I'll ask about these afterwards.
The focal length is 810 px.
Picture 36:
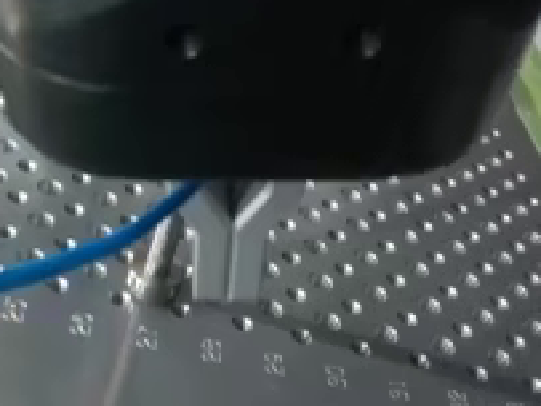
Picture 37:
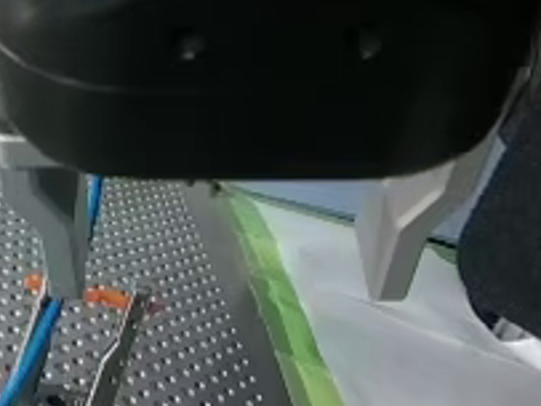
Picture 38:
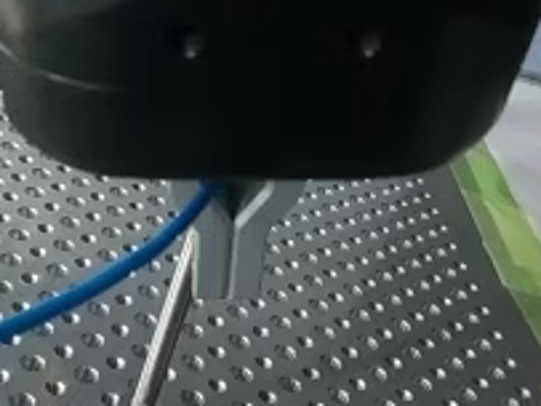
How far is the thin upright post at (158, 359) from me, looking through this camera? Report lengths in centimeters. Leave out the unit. 25.5
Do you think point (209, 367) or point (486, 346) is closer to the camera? point (209, 367)
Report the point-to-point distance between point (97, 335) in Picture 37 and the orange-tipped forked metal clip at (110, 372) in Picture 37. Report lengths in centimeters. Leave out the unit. 28.8
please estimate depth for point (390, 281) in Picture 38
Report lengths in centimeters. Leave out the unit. 41.7
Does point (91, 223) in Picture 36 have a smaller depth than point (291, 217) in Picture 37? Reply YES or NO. YES
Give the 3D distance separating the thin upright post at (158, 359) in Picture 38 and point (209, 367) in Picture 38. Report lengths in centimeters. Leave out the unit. 6.0
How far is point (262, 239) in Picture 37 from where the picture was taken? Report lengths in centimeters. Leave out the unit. 79.2
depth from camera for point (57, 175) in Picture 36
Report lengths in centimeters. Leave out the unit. 28.9
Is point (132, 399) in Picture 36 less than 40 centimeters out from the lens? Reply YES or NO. YES
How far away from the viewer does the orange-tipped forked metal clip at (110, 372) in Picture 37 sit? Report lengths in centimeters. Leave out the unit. 23.4
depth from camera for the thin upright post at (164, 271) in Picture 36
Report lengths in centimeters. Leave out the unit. 25.2
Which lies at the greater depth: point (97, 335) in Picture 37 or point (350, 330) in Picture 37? point (350, 330) in Picture 37
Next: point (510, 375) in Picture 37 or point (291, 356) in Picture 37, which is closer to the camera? point (291, 356) in Picture 37
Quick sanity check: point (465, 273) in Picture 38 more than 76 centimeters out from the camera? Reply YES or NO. NO
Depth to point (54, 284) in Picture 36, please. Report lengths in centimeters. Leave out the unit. 24.4
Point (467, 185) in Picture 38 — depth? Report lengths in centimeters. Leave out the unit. 56.4
